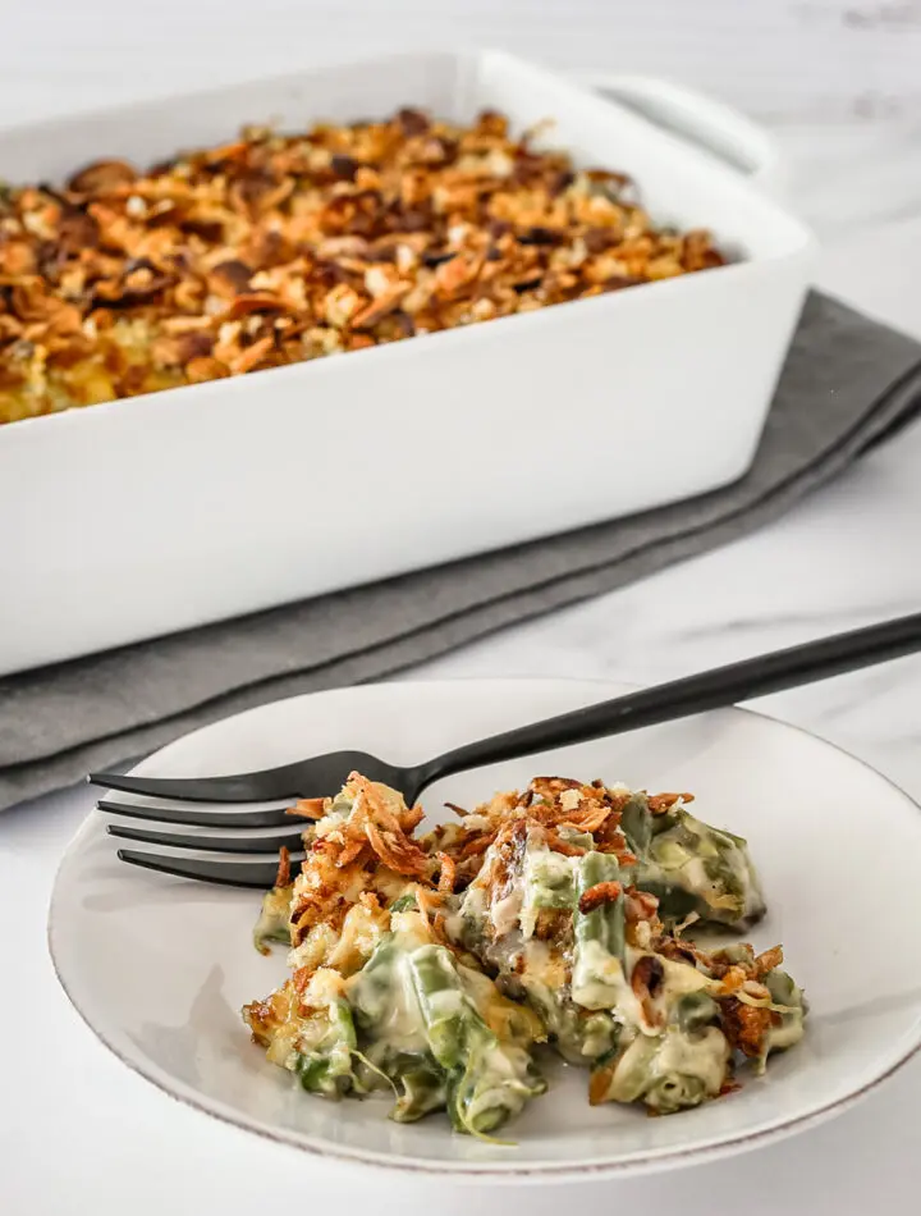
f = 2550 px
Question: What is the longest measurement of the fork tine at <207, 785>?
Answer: 4.9 centimetres

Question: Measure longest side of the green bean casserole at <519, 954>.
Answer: 10.7 centimetres

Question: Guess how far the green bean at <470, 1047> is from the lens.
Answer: 50.7 centimetres

